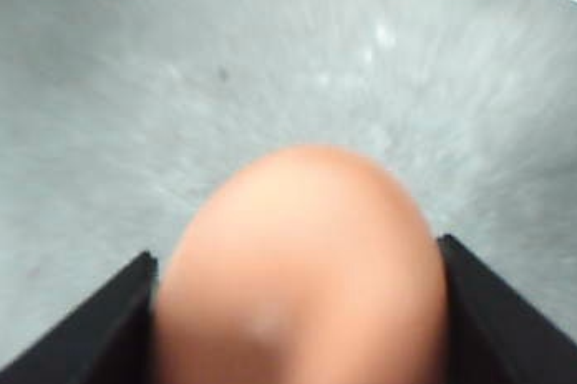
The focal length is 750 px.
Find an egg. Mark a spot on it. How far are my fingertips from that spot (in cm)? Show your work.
Where the fingertips would meet: pixel (297, 267), depth ~ 12.3 cm
Egg: pixel (302, 302), depth ~ 8.9 cm
Forward = object depth - fingertip depth = 8.9 - 12.3 = -3.4 cm
Right of the fingertips ~ 0.0 cm
Down from the fingertips ~ -0.4 cm
Distance = sqrt(forward**2 + right**2 + down**2) = sqrt((-3.4)**2 + 0.0**2 + (-0.4)**2) = 3.4 cm
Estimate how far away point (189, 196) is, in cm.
30.4
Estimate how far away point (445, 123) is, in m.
0.29
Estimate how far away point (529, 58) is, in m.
0.29
